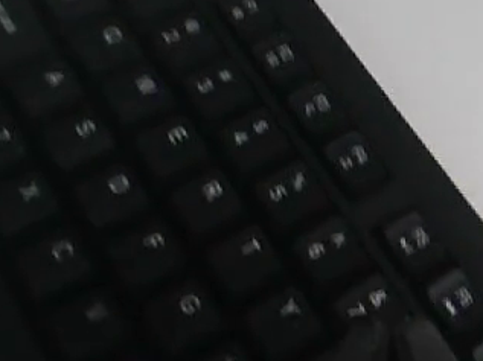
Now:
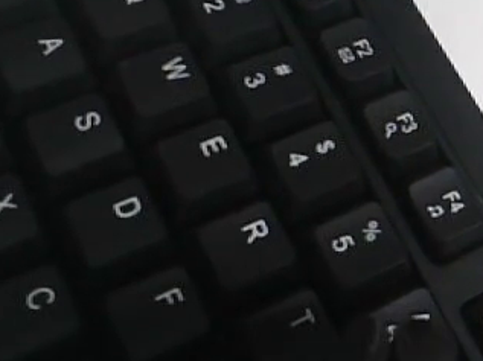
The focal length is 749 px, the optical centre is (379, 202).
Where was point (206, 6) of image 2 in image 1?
[165, 37]
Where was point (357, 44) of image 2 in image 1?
[280, 52]
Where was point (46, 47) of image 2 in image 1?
[51, 80]
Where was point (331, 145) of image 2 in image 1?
[265, 126]
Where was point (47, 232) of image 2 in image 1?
[64, 209]
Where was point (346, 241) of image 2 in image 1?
[280, 193]
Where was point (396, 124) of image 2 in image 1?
[313, 106]
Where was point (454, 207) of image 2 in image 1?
[360, 161]
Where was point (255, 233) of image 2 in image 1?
[212, 194]
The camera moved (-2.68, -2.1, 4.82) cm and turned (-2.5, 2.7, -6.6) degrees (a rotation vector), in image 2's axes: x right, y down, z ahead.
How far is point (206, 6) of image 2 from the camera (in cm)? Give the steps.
In image 1: (165, 37)
Lens distortion: small
Without the rotation = (165, 37) rotated by (2.5, -2.7, 6.6) degrees = (147, -26)
Disparity in x = 147 - 206 = -59 px
Pixels from centre = 147 - 379 = -232 px
Depth = (focal length · move right - pixels from centre · move ahead) / disparity = (749 · (-2.68) - (-232) · 4.82) / (-59) = (-2007.32 - (-1118.24)) / (-59) = -889.08 / (-59) = 15.1 cm
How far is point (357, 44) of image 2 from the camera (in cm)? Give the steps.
In image 1: (280, 52)
Lens distortion: small
Without the rotation = (280, 52) rotated by (2.5, -2.7, 6.6) degrees = (263, 4)
Disparity in x = 263 - 357 = -94 px
Pixels from centre = 263 - 379 = -116 px
Depth = (focal length · move right - pixels from centre · move ahead) / disparity = (749 · (-2.68) - (-116) · 4.82) / (-94) = (-2007.32 - (-559.12)) / (-94) = -1448.2 / (-94) = 15.4 cm
